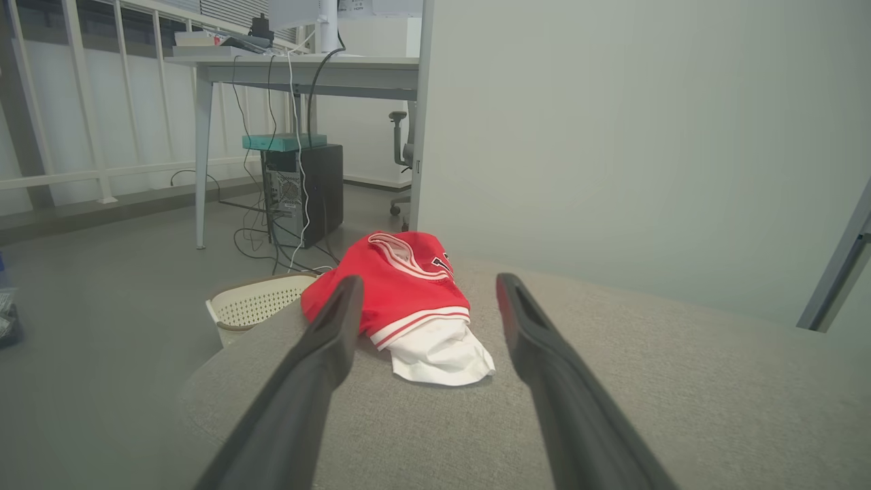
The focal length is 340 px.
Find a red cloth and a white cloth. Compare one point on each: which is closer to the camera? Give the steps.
Red cloth: at (412, 295), depth ≈ 39.2 cm
White cloth: at (439, 356), depth ≈ 32.5 cm
Depths: 32.5 < 39.2
Closer: white cloth
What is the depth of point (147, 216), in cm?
194.8
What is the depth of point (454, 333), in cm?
34.4
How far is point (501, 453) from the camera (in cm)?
26.0
